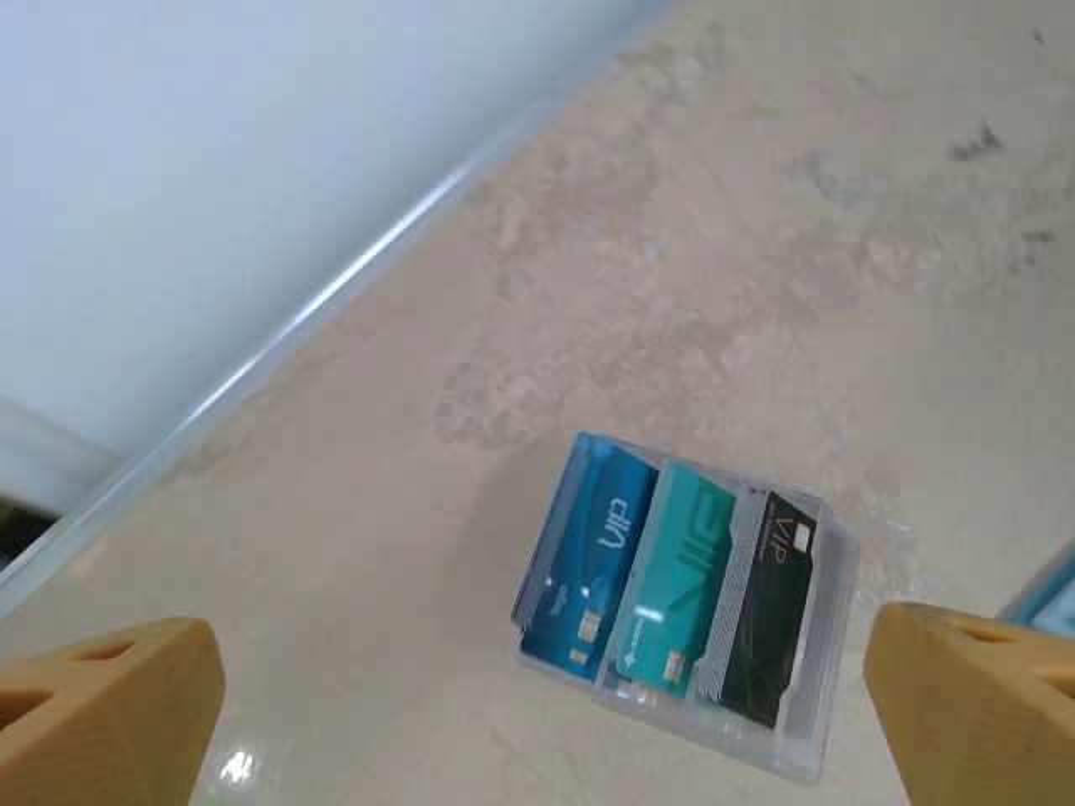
1. Suppose a half-photo thumbnail must exclude the black card @ (778, 586). Which half, right or left, should it show?
Left.
2. If the black card @ (778, 586) should be pushed toward the blue credit card @ (573, 588), do the fingers go on its right or left side in the camera image?
Right.
